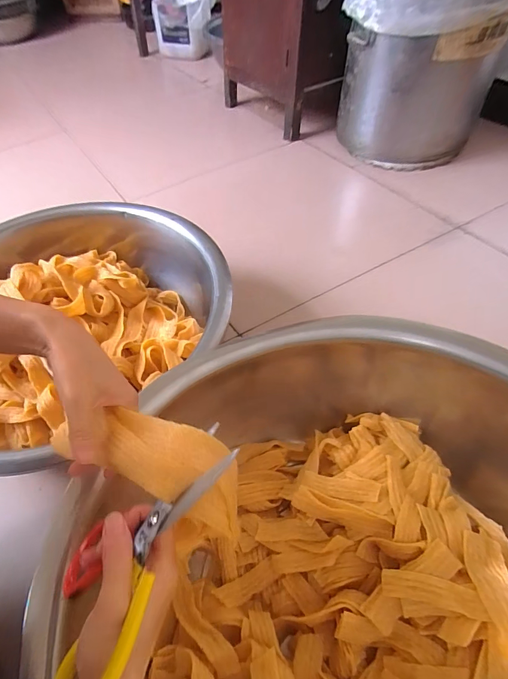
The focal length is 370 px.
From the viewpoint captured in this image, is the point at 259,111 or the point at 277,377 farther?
the point at 259,111

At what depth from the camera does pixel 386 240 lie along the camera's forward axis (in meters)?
0.919

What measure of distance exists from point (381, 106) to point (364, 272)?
0.494m

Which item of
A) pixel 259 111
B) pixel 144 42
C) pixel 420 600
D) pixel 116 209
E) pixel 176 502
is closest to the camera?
pixel 176 502

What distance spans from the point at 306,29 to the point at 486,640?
4.358ft

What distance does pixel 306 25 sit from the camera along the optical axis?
1.099 m

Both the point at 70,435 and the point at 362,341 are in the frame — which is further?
the point at 362,341

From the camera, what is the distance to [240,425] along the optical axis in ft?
1.756

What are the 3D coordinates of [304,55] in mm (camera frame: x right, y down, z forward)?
(128, -763, 1175)

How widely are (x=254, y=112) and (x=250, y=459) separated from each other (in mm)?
1359

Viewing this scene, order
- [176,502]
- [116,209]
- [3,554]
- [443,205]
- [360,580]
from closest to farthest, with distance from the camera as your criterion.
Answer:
1. [176,502]
2. [360,580]
3. [3,554]
4. [116,209]
5. [443,205]

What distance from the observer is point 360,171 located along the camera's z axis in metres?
1.135

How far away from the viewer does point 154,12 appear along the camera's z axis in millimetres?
1735

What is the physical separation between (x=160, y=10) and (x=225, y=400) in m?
1.906

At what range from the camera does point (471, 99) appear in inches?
43.47

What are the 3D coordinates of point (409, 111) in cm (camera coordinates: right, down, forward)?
(37.7, -54.3, 105.2)

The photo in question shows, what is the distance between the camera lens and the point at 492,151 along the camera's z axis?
3.846 feet

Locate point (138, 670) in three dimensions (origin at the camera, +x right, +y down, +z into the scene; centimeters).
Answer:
(-7.5, 21.7, 20.1)

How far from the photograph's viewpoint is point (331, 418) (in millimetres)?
578

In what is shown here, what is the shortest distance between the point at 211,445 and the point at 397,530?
270 millimetres

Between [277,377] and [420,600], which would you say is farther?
[277,377]

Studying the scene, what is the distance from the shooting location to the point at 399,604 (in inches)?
14.10

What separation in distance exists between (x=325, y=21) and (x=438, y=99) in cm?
34.6
